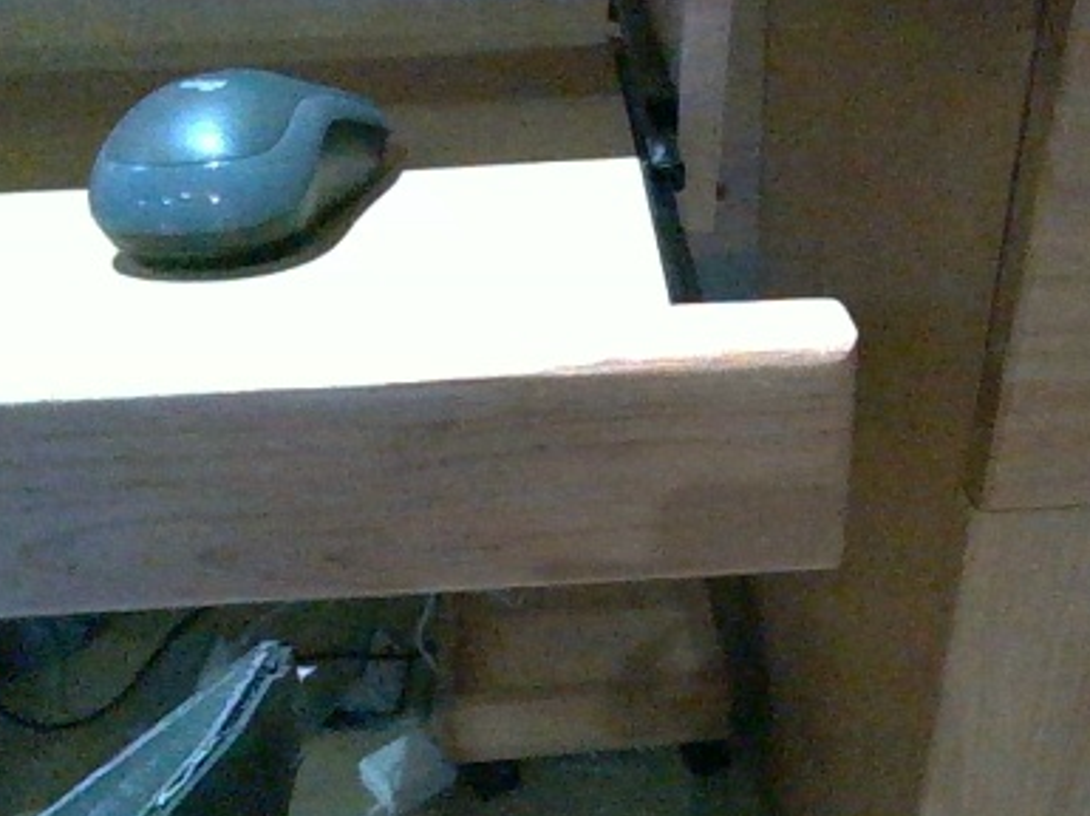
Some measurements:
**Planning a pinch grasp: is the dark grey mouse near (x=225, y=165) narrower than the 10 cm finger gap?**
Yes

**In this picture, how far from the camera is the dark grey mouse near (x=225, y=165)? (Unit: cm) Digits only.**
26.2

